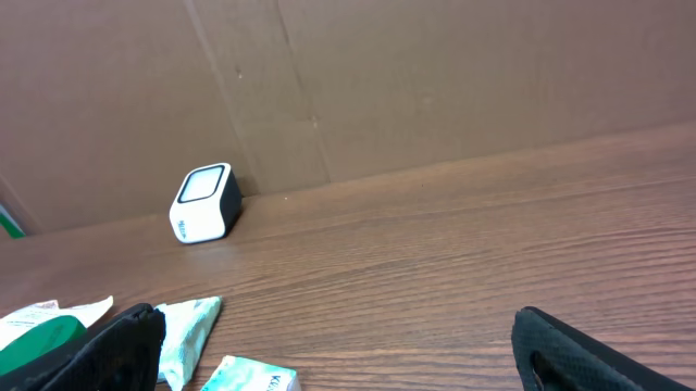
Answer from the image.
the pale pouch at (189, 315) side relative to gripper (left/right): left
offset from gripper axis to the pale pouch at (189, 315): left: 17 cm / down: 20 cm
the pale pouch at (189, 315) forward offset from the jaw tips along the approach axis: 21 cm
